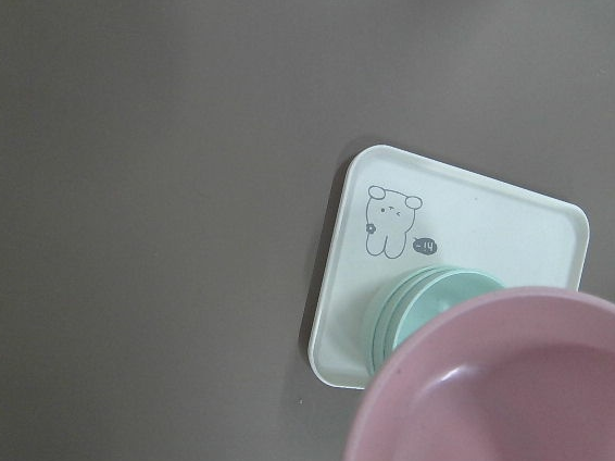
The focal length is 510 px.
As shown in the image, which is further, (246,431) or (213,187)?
(246,431)

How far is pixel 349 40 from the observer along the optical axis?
1.452ft

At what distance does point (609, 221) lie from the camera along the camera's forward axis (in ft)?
1.928

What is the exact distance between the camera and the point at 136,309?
39.0 centimetres

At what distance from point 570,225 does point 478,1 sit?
0.260 metres

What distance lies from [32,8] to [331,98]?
234 millimetres

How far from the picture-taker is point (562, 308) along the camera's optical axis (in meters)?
0.192

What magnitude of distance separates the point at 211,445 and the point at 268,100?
11.49 inches

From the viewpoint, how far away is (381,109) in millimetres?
460

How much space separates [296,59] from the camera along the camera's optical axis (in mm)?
426

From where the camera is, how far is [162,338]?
40.0 cm

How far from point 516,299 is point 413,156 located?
297mm

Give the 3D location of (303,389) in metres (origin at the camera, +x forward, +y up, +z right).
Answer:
(0.452, -0.143, -0.003)

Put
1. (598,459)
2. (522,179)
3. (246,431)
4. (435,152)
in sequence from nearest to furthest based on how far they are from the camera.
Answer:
1. (598,459)
2. (246,431)
3. (435,152)
4. (522,179)

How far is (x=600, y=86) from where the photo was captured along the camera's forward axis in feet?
1.853

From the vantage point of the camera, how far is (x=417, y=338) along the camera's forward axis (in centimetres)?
17.9

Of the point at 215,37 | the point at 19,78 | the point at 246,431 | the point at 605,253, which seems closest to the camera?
the point at 19,78

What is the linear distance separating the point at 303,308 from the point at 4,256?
23.4cm

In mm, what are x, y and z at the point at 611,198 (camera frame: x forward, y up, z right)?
(586, 37, 352)

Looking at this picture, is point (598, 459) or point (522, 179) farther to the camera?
point (522, 179)

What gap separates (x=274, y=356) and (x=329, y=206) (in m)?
0.140

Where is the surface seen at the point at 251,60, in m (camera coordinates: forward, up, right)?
(0.411, 0.138, -0.045)

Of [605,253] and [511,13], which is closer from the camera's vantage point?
[511,13]
